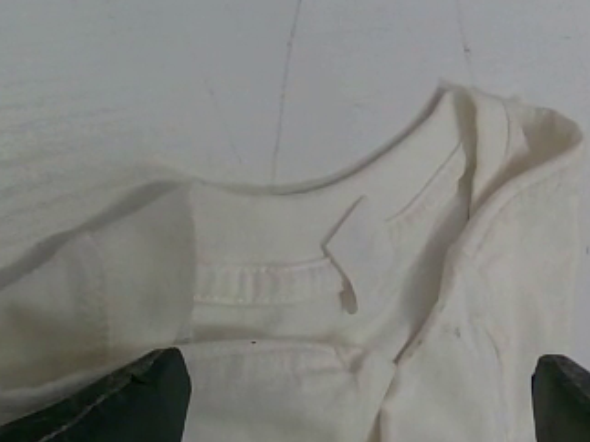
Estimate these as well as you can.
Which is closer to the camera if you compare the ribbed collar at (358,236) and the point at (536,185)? ribbed collar at (358,236)
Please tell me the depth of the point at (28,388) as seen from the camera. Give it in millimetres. 134
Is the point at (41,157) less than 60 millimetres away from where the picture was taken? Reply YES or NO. NO
